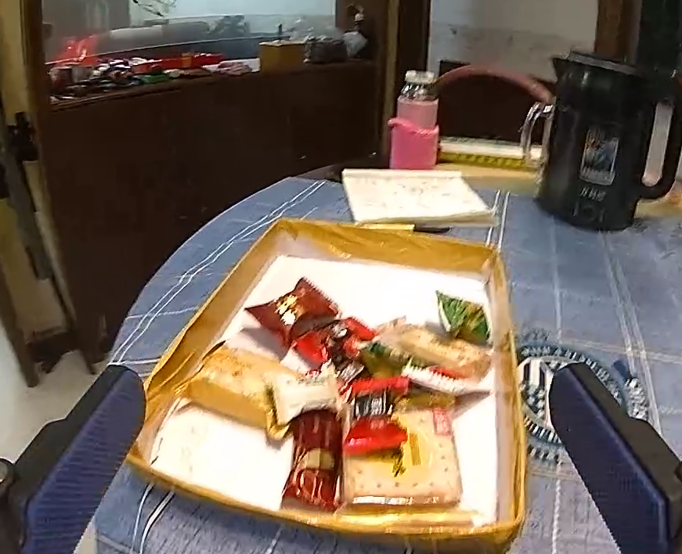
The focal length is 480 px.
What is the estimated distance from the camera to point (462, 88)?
185.5 cm

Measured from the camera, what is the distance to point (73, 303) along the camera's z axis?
4.279ft

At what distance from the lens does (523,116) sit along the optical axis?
1704 mm

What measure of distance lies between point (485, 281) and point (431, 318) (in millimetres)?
85

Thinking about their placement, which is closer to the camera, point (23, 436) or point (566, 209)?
point (566, 209)

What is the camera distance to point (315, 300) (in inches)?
15.91

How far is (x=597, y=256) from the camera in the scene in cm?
54.1

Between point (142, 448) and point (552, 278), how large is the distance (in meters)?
0.43

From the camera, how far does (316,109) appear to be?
1.60 m

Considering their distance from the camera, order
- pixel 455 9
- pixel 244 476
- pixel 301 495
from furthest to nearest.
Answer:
pixel 455 9, pixel 244 476, pixel 301 495

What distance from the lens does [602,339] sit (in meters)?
0.40

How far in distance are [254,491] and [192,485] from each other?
0.05m

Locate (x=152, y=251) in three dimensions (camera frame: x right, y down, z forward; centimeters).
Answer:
(-57.9, -7.0, 140.6)

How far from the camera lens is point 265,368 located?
325 mm

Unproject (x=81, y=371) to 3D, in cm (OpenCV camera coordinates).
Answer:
(-83.8, 32.4, 139.3)

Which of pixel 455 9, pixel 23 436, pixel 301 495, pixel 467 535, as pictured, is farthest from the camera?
pixel 455 9

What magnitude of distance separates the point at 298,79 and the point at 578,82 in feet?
3.68

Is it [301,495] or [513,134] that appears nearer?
[301,495]

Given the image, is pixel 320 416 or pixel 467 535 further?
pixel 320 416

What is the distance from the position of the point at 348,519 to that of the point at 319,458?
4.4cm

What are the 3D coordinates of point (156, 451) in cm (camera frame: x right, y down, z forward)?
(-11.9, 11.5, 28.4)

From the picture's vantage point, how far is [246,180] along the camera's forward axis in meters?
1.53

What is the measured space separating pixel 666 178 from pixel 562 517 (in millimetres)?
552
